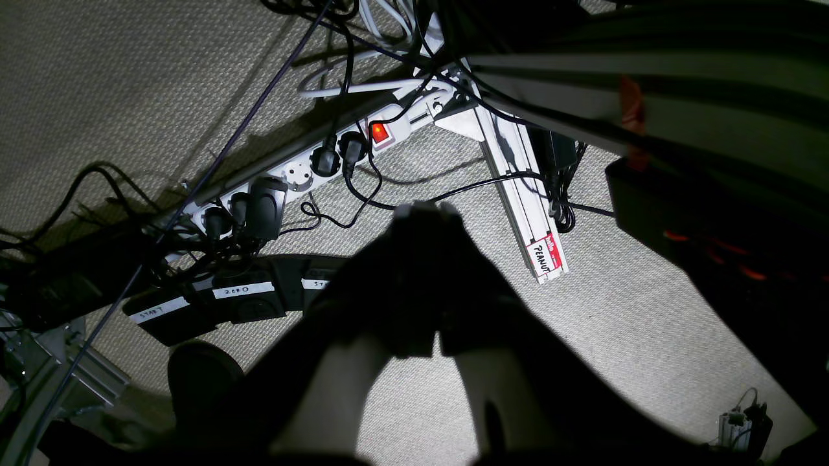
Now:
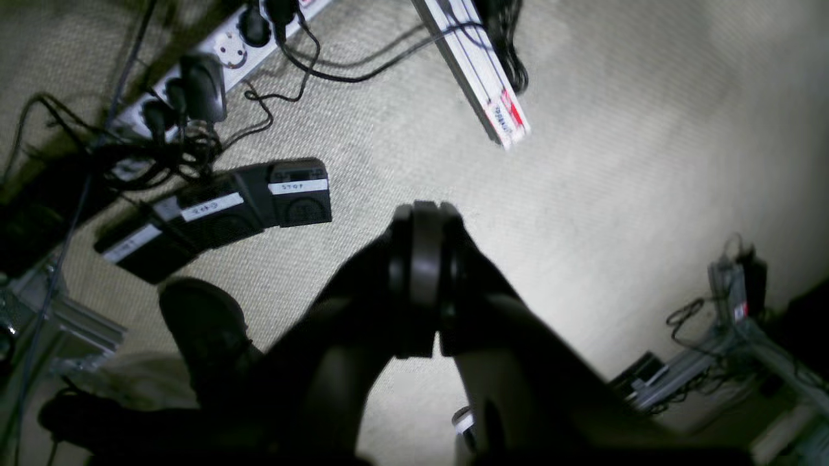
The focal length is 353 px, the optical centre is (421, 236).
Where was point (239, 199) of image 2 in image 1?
[271, 288]
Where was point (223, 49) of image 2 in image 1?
[291, 171]
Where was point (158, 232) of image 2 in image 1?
[186, 303]
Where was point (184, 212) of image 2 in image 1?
[216, 291]
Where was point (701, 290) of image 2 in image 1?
[710, 436]
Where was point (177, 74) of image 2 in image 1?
[245, 190]
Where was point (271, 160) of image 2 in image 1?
[309, 253]
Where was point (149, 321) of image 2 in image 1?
[153, 373]
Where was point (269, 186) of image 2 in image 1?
[302, 281]
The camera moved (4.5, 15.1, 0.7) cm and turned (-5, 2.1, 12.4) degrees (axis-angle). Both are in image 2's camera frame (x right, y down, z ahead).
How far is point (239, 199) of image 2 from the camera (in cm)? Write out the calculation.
In image 1: (271, 288)
Lens distortion: small
Without the rotation = (271, 288) rotated by (5, -2.1, -12.4) degrees = (269, 290)
Parallax in y = 290 − 199 = 91 px
Pixels from centre = 290 − 236 = 54 px
Depth = (focal length × move down − pixels from centre × move ahead) / parallax = (353 × 15.1 − 54 × 0.7) / 91 = (5330.3 − 37.8) / 91 = 5292.5 / 91 = 58.2 cm
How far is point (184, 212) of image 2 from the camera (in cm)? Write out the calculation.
In image 1: (216, 291)
Lens distortion: small
Without the rotation = (216, 291) rotated by (5, -2.1, -12.4) degrees = (215, 305)
Parallax in y = 305 − 212 = 93 px
Pixels from centre = 305 − 236 = 69 px
Depth = (focal length × move down − pixels from centre × move ahead) / parallax = (353 × 15.1 − 69 × 0.7) / 93 = (5330.3 − 48.3) / 93 = 5282 / 93 = 56.8 cm
